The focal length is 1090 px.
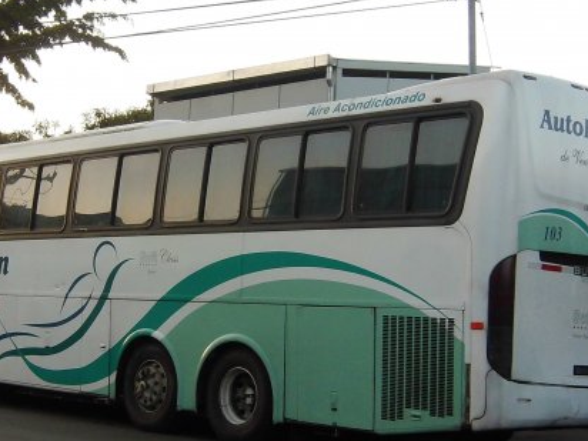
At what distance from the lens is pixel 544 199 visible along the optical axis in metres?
10.0

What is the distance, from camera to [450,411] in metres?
9.76

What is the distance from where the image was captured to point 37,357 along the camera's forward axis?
14737 mm

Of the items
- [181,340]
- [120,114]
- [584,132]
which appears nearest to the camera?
[584,132]

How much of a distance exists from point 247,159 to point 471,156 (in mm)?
3072

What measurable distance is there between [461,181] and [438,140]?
1.79 feet

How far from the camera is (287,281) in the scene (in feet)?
37.5

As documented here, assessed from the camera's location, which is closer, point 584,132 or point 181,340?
point 584,132

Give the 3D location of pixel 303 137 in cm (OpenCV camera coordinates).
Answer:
(10, -89, 1167)

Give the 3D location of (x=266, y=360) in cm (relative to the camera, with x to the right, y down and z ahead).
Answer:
(-29, 148, 1150)

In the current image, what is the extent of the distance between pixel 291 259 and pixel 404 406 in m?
2.10

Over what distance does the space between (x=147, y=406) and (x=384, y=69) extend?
21.2 m

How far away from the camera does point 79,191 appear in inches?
561

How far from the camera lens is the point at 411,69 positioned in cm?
3330

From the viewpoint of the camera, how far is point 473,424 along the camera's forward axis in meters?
9.60

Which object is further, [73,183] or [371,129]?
[73,183]

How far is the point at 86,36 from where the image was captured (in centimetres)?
2395

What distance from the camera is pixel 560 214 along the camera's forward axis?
10.2 m

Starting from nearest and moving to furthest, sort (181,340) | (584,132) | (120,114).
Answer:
(584,132), (181,340), (120,114)

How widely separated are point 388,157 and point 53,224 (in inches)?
224

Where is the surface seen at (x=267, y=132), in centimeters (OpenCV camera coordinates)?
(-29, -98, 1201)

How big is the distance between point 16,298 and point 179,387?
146 inches
